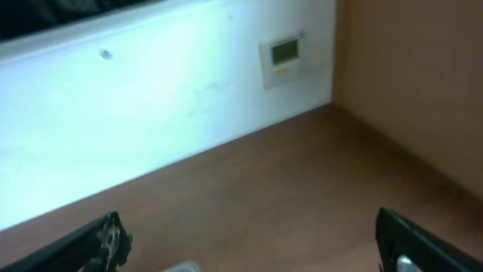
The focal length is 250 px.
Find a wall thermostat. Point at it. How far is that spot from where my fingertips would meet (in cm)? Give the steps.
Where the fingertips would meet: at (238, 225), depth ≈ 9.5 cm
Wall thermostat: at (284, 51), depth ≈ 64.2 cm
Forward = object depth - fingertip depth = 64.2 - 9.5 = 54.7 cm
Right of the fingertips ≈ 11.8 cm
Down from the fingertips ≈ -25.4 cm
Distance = √(forward² + right² + down²) = √(54.7² + 11.8² + (-25.4)²) = 61.5 cm
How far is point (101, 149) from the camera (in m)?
0.61
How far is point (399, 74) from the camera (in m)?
0.55
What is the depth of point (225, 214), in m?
0.55
